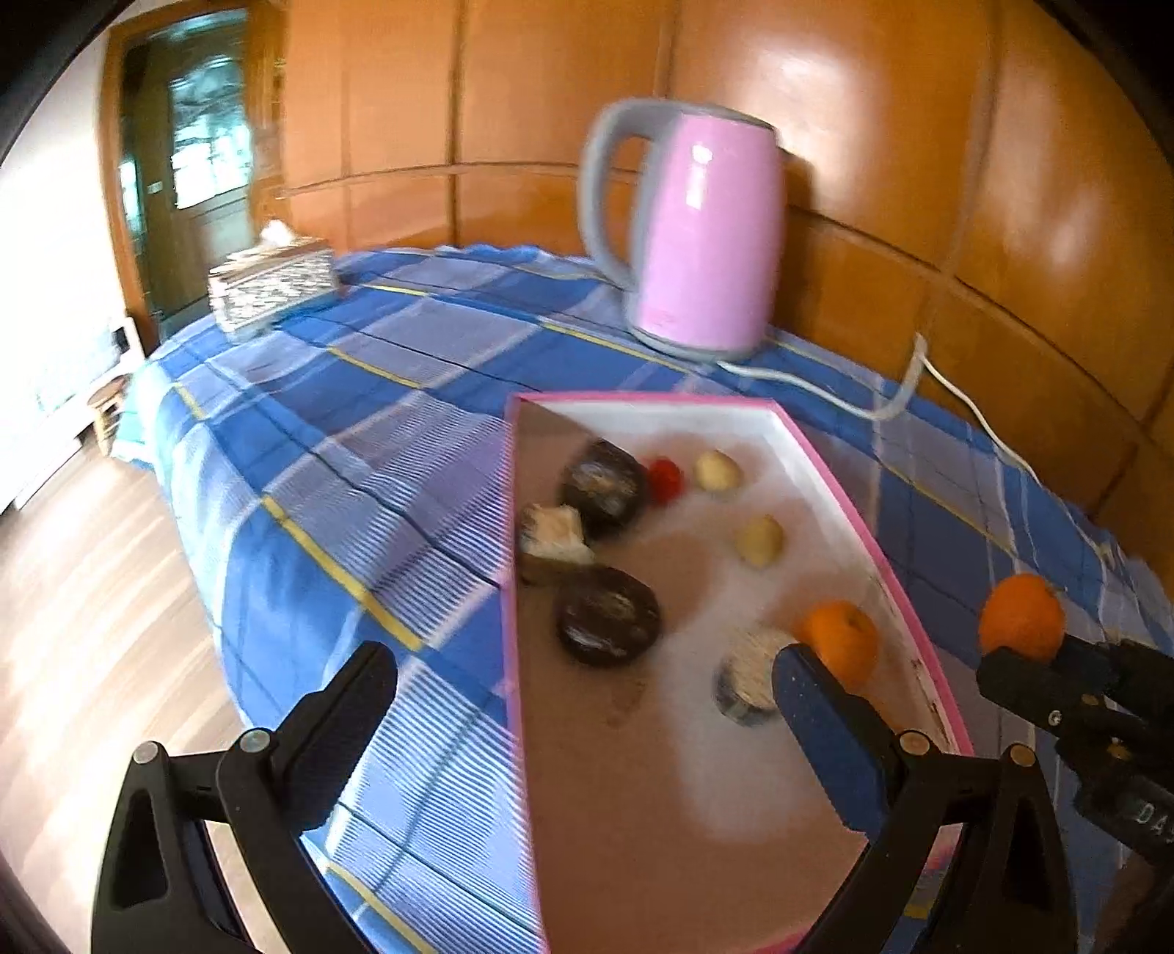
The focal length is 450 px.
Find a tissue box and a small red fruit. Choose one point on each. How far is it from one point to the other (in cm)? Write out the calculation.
Tissue box: pixel (271, 282), depth ≈ 41.1 cm
Small red fruit: pixel (664, 470), depth ≈ 24.4 cm
Gap in the image plane ≈ 50.8 cm
Depth gap = 41.1 − 24.4 = 16.7 cm
Total distance = √(gap in the image plane² + depth gap²) = √(50.8² + 16.7²) = 53.5 cm
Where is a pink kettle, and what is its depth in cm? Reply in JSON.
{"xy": [704, 227], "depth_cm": 31.3}
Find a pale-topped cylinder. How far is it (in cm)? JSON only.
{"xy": [750, 687], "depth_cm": 15.3}
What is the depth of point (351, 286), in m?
0.551
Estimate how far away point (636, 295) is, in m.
0.386
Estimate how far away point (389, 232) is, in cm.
74.9
